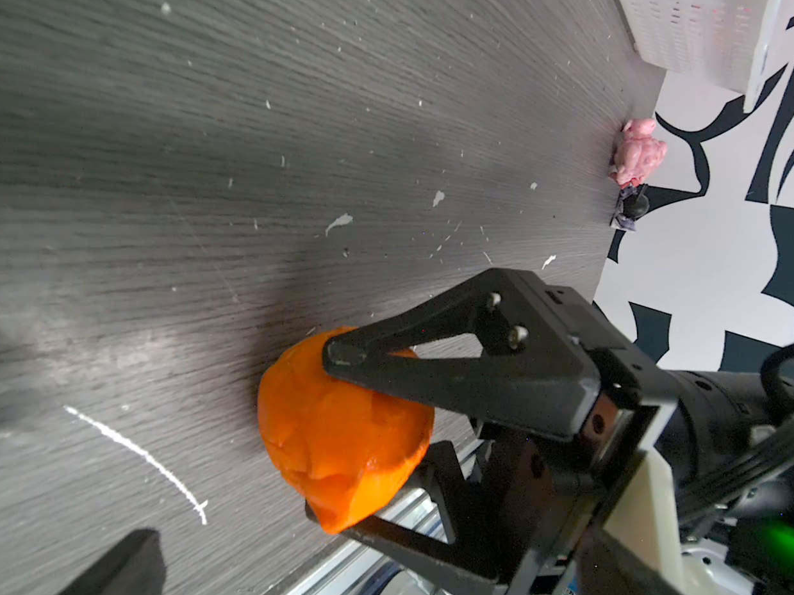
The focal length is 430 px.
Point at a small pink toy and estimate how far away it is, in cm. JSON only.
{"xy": [639, 154], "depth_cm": 45.9}
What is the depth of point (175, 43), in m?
0.108
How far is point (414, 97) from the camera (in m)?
0.185
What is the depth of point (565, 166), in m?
0.366
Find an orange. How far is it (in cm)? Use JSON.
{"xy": [344, 437], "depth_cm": 13.7}
